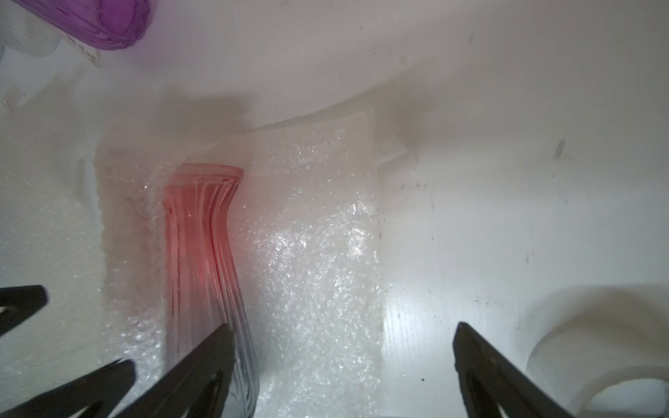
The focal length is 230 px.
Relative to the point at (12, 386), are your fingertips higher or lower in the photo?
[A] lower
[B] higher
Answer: B
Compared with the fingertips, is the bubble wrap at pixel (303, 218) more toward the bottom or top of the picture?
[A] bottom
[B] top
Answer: B
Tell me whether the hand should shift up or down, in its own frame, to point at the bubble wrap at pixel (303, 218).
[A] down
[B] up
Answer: A
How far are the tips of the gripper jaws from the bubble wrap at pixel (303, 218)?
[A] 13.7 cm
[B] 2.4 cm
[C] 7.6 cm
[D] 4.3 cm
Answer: A
